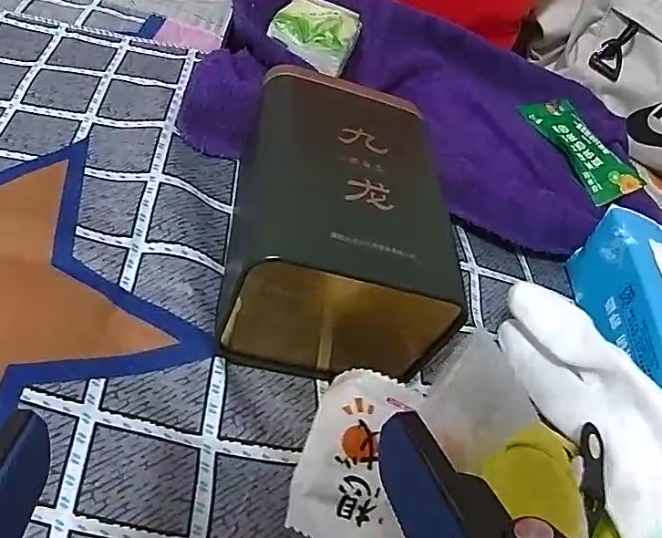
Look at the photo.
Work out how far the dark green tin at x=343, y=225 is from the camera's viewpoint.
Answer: 0.186 meters.
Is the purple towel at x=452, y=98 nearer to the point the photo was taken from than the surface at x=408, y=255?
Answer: Nope.
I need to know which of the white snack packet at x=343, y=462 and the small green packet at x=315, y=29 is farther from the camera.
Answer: The small green packet.
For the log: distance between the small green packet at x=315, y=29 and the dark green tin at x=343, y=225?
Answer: 0.211 meters.
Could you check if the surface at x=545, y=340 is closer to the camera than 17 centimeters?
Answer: Nope.
